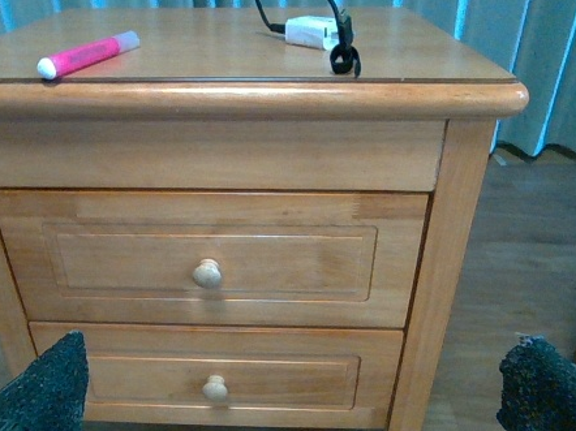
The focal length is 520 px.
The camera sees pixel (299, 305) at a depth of 488 millimeters.
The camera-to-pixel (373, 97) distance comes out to 384 millimeters.
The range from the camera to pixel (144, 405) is 561 millimeters.
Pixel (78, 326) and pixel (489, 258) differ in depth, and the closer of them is pixel (78, 326).
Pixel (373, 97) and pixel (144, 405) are 411 millimeters apart.
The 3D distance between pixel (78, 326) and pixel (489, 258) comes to 844 millimeters.
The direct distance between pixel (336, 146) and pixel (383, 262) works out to 120 millimeters.
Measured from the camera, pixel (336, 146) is 410 millimeters away.
